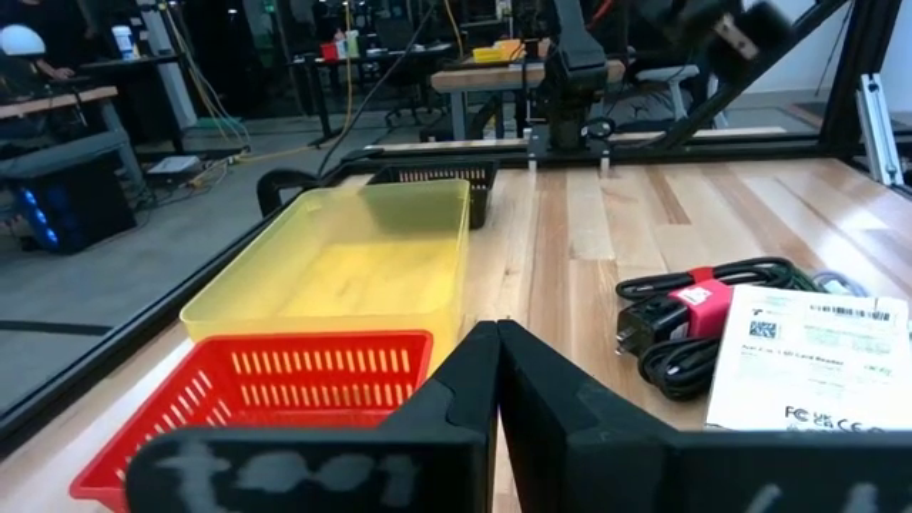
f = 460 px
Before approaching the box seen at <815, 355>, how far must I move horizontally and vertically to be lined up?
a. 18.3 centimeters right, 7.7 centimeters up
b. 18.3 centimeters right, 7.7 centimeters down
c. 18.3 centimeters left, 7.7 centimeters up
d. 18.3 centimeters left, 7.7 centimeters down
b
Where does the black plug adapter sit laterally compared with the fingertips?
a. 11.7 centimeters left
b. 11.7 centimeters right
b
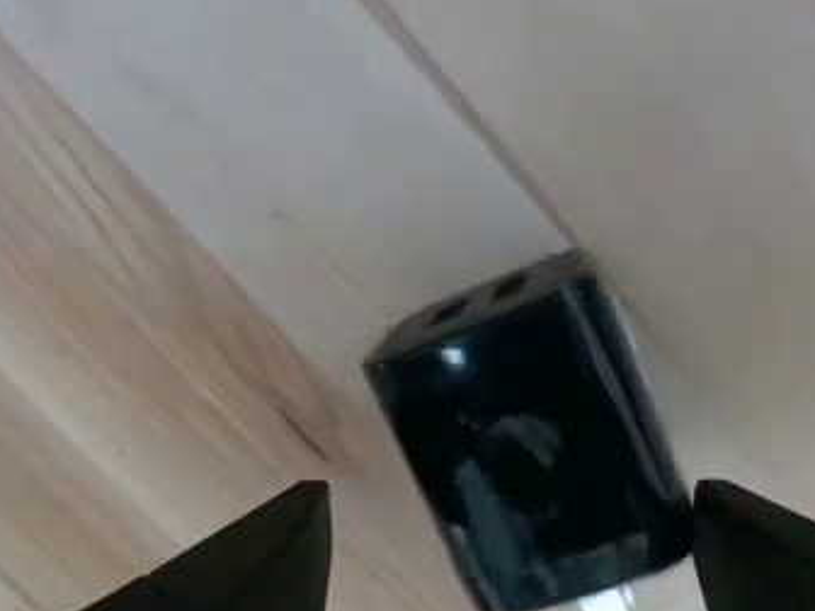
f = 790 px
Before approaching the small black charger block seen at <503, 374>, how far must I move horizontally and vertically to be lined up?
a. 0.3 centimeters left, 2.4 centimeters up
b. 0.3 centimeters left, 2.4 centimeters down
a
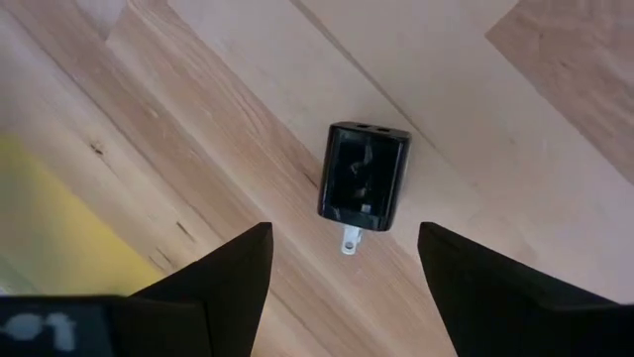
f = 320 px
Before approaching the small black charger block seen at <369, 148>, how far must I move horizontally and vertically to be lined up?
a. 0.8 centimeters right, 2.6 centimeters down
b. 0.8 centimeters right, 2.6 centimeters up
b
